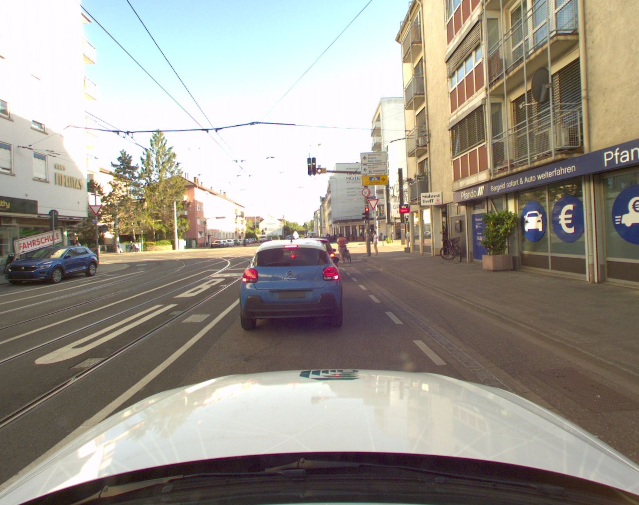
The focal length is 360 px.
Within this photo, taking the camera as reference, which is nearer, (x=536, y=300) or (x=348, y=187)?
(x=536, y=300)

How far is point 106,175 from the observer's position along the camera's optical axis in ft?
219

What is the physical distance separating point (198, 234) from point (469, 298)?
6900cm

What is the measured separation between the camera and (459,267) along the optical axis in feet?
42.6

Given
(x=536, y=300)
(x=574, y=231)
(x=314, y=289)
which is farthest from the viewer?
(x=574, y=231)

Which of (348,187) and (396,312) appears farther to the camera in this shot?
(348,187)

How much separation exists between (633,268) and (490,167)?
5.20 metres

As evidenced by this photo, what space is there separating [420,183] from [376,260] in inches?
185

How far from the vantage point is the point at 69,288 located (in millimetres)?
13041

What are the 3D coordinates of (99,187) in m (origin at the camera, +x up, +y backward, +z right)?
(10.70, -59.74, -36.43)

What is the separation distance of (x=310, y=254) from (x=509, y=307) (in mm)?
3803

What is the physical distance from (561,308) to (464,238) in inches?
379

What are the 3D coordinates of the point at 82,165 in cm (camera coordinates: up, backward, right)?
(572, -2378, -1573)

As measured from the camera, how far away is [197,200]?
71017 mm

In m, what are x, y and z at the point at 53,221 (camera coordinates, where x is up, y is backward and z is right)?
(1.62, -18.64, -13.65)

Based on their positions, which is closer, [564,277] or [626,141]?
[626,141]

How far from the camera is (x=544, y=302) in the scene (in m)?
6.63

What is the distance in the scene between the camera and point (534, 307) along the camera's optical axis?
20.9 feet

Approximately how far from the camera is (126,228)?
57.0 m

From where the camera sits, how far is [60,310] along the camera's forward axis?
8.52 metres

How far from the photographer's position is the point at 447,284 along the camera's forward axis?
9.45m

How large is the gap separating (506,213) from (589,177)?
3.01 m

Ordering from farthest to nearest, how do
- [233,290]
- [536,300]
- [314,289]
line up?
[233,290] → [536,300] → [314,289]
